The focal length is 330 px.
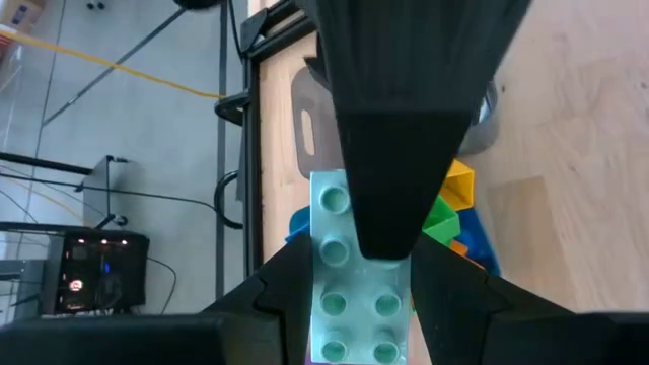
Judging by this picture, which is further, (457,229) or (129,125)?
(129,125)

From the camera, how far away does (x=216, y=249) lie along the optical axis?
187.9 cm

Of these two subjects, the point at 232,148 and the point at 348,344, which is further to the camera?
the point at 232,148

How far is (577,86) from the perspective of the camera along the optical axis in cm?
28.7

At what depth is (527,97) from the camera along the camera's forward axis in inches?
12.14

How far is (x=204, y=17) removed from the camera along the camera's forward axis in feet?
7.873

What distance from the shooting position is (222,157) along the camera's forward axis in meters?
1.960

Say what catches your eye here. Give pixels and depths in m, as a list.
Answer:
- pale teal studded brick (349, 294): 0.101 m

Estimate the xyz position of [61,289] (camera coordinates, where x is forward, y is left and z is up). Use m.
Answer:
(1.918, 1.571, -0.611)

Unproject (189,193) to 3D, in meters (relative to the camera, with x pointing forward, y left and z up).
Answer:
(2.098, 0.885, -0.046)

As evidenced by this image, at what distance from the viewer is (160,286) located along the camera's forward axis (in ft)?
7.013

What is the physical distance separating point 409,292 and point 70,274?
97.60 inches

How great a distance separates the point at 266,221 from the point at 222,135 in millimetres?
1660

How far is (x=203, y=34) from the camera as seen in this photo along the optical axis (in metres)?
2.355

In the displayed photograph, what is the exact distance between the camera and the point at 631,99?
0.869ft

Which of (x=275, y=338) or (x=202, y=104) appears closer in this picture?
(x=275, y=338)

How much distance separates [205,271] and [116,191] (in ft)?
4.349

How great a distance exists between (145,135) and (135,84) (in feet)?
2.038
